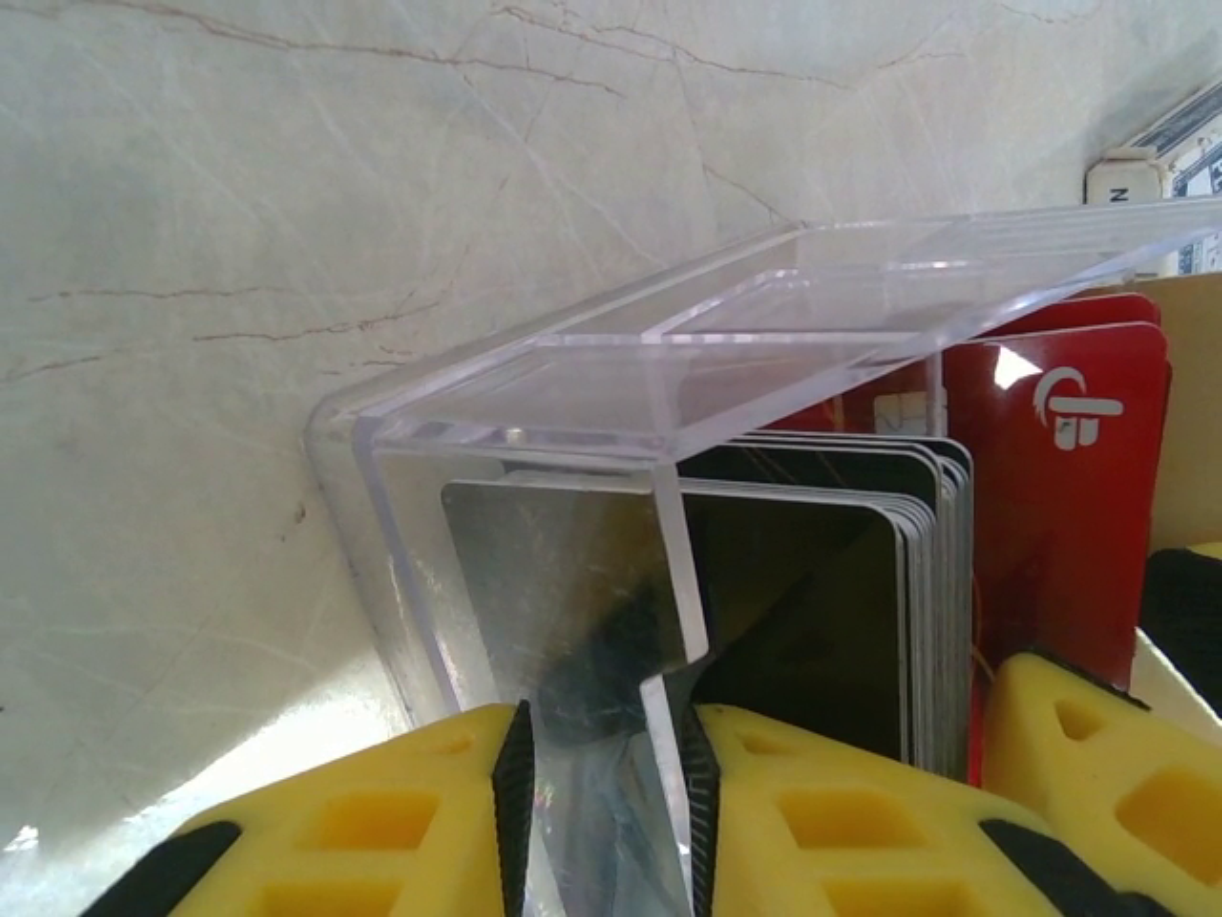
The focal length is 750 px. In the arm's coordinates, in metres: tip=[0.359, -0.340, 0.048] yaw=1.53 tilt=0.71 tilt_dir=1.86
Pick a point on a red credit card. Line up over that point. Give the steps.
Red credit card: at (1054, 409)
Going straight down, the gripper lands at: (591, 733)
Gap right in the picture: about 0.044 m
Gap up in the picture: about 0.041 m
Picture right, in the arm's axes = (cos(yaw), sin(yaw)) = (cos(1.53), sin(1.53)) = (0.041, 0.999)
Picture up, in the arm's axes = (-sin(yaw), cos(yaw)) = (-0.999, 0.041)
Move = gap right * picture right + gap up * picture up = 0.044 * (0.041, 0.999) + 0.041 * (-0.999, 0.041) = (-0.039, 0.046) m
Goal = tip + move = (0.359, -0.340) + (-0.039, 0.046) = (0.320, -0.294) m
Length of the move = sqrt((-0.039)^2 + 0.046^2) = 0.060 m
Already lined up (within 0.02 m)? 0.060 >= 0.02, so no
